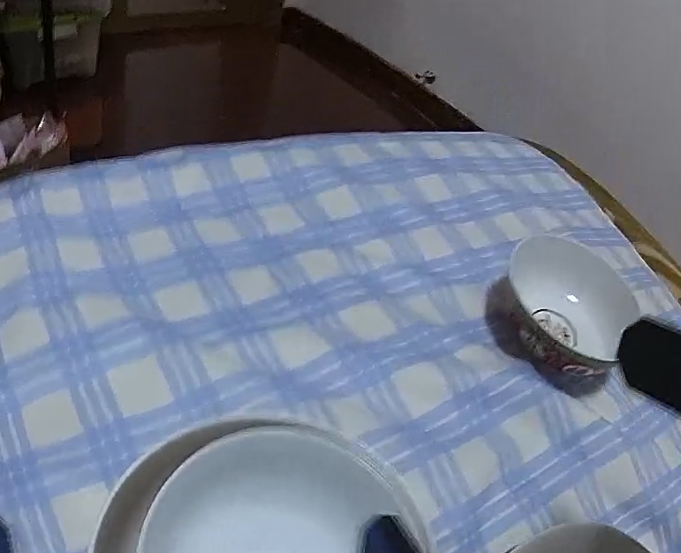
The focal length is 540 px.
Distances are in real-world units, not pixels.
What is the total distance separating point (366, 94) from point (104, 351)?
1.736 metres

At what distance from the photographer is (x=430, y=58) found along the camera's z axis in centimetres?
167.8

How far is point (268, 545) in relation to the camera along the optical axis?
202 mm

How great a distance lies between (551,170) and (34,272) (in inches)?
21.52

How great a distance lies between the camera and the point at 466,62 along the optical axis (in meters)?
1.568

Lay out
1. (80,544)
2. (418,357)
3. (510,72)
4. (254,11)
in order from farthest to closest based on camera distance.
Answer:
1. (254,11)
2. (510,72)
3. (418,357)
4. (80,544)

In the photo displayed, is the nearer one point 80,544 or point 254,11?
point 80,544

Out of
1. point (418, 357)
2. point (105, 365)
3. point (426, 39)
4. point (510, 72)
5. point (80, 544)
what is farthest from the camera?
point (426, 39)

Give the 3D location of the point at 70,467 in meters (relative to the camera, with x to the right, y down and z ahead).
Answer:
(-0.127, 0.090, 0.225)

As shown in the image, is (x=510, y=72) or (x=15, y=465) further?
(x=510, y=72)

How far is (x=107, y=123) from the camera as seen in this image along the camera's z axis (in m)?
1.277

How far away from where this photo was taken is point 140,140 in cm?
125.4

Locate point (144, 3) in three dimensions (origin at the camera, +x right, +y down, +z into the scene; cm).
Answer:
(-63.9, -104.5, 176.0)

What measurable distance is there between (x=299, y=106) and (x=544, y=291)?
1.367m

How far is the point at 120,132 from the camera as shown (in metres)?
1.255

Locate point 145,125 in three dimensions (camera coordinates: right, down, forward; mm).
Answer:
(-478, -404, 1313)

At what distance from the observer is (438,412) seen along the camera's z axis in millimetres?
305

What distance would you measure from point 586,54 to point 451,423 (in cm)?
130.3

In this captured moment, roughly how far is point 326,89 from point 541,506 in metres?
1.696

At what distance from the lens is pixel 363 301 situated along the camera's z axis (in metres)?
0.355

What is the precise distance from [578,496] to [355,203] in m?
0.267

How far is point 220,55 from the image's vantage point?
1803mm

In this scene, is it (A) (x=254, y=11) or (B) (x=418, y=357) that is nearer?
(B) (x=418, y=357)
